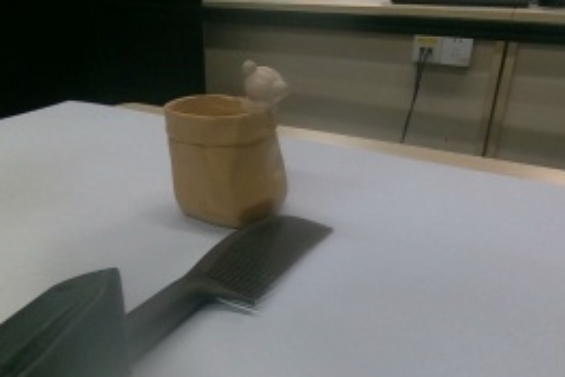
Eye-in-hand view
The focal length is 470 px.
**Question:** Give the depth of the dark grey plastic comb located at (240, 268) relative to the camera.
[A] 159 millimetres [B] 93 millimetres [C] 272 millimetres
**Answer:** [C]

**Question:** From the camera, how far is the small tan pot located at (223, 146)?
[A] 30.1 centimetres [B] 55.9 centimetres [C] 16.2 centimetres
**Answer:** [A]

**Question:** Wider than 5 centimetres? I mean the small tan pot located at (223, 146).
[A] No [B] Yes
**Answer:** [B]

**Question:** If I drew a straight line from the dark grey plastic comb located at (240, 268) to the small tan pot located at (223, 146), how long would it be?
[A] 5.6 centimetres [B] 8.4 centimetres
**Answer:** [B]

